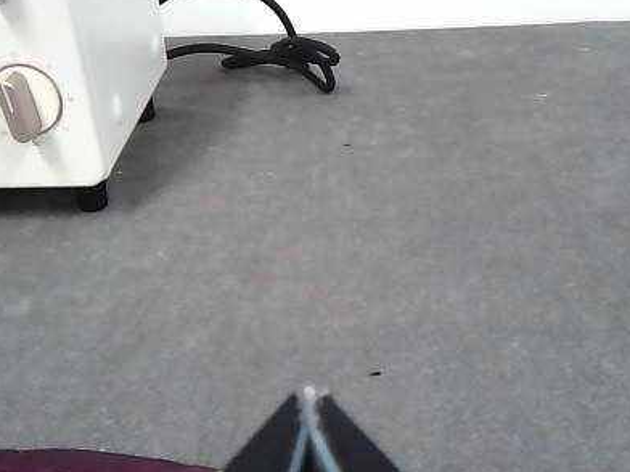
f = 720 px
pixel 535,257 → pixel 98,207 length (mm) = 259
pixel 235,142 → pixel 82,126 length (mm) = 152
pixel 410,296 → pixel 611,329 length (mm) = 95
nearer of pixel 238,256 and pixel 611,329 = pixel 611,329
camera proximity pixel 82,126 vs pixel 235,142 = pixel 82,126
